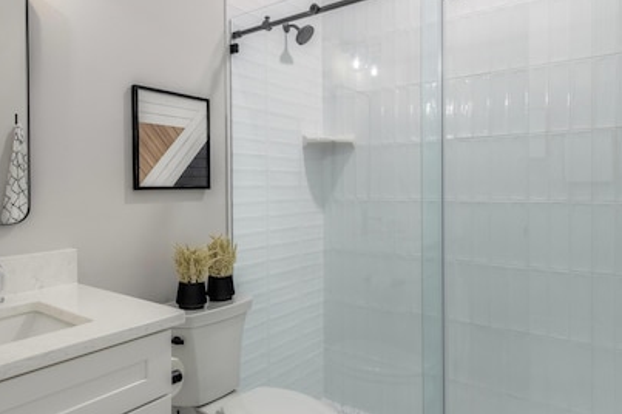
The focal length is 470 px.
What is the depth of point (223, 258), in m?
1.784
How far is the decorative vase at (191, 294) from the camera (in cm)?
166.7
